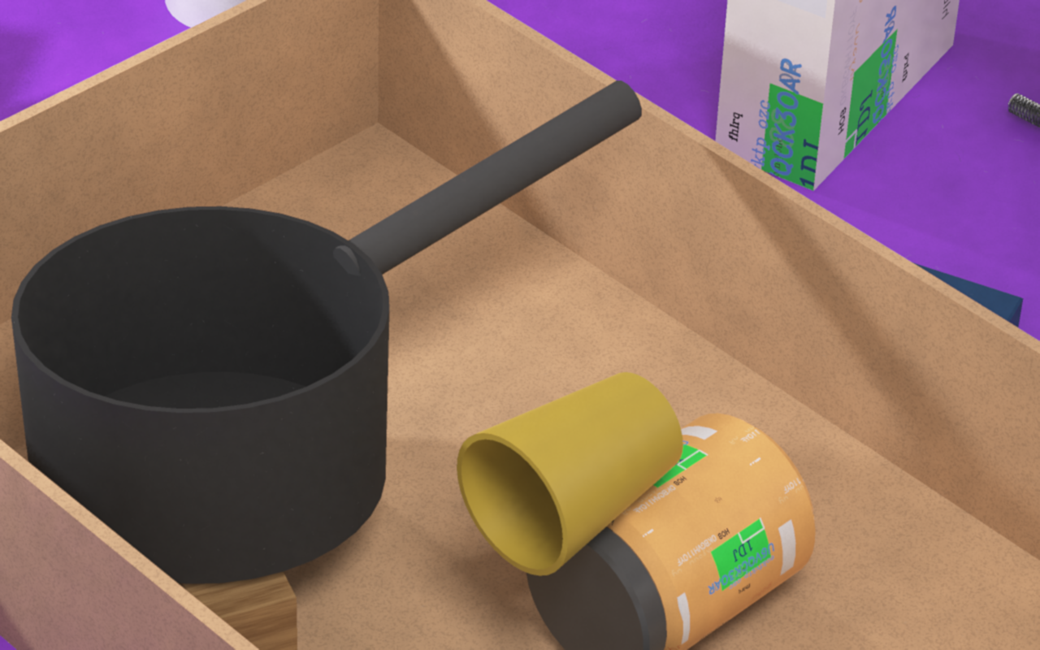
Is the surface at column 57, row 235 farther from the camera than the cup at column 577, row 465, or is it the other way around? The surface at column 57, row 235.
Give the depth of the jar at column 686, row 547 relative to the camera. Its depth is about 1.46m.
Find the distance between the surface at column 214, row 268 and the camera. It's about 1.57m away.
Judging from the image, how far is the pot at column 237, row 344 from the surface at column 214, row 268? Best guess: 0.04m.
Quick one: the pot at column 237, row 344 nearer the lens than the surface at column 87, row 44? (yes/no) yes
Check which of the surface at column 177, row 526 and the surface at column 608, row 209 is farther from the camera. It's the surface at column 608, row 209.
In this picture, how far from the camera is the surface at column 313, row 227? About 1.54m from the camera.
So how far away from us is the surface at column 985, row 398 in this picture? Its depth is about 1.55m.
